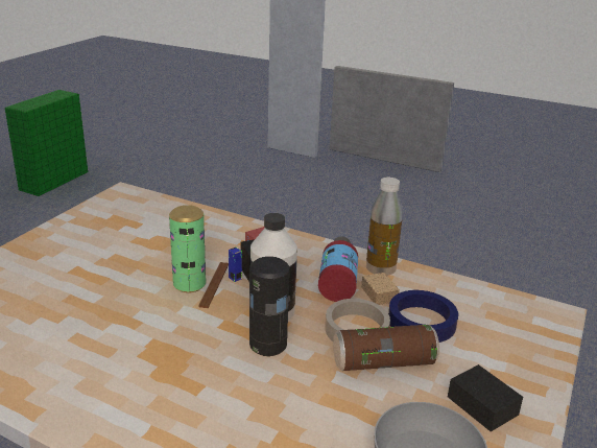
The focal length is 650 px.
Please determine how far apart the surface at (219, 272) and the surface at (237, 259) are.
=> 0.054 m
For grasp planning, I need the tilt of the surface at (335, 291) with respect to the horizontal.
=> 90 degrees
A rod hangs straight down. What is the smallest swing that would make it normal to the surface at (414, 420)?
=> 63 degrees
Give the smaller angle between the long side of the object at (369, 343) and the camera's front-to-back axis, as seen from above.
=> 79 degrees
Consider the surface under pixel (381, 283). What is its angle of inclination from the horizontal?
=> 0 degrees
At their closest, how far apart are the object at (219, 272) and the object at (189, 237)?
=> 0.005 m
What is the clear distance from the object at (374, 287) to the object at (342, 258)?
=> 0.009 m
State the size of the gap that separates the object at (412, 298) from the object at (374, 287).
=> 0.008 m
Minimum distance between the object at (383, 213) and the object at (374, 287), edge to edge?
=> 0.025 m
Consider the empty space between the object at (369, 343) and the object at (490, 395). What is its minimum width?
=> 0.042 m
